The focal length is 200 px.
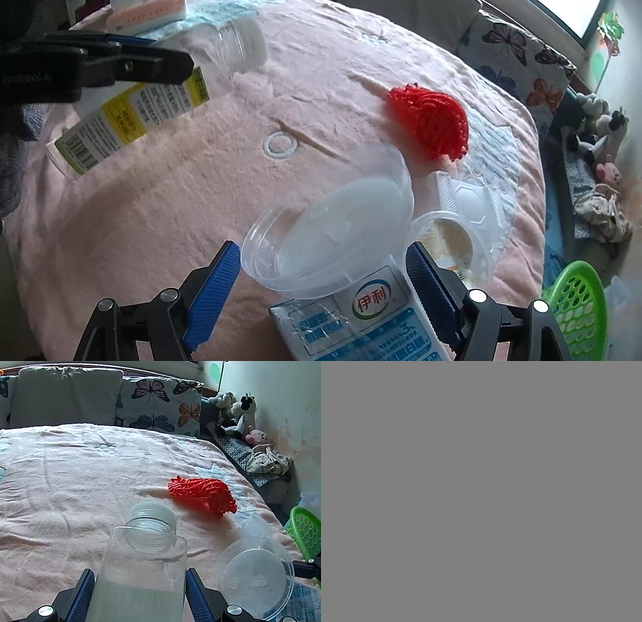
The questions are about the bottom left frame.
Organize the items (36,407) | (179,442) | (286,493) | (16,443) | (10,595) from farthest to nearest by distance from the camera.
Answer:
1. (286,493)
2. (36,407)
3. (179,442)
4. (16,443)
5. (10,595)

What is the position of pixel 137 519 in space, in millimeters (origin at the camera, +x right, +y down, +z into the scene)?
(-16, 20, 137)

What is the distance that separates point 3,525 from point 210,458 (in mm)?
462

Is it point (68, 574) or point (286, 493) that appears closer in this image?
point (68, 574)

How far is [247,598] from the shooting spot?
6.87 inches

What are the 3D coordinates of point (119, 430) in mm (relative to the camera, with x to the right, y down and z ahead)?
(-100, -158, 484)

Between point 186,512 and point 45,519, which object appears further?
point 186,512

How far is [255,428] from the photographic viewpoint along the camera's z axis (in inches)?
49.59

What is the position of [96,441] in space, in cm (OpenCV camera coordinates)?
(-13.3, -11.2, 40.7)

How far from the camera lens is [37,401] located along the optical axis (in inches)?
32.36

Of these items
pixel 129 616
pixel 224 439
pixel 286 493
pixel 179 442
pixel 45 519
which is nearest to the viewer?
pixel 129 616

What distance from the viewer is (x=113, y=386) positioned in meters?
0.962

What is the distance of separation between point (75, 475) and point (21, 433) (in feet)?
0.767

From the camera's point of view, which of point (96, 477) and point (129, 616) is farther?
point (96, 477)

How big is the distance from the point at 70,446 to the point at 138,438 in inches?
6.60

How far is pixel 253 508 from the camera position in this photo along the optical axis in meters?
0.370

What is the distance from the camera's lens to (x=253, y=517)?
30.1 cm

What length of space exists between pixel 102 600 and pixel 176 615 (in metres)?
0.040

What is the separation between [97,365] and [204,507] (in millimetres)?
1526

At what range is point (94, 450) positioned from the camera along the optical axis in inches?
14.64

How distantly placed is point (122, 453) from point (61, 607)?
1.128 feet

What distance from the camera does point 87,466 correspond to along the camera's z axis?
32.3cm

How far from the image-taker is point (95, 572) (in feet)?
0.590
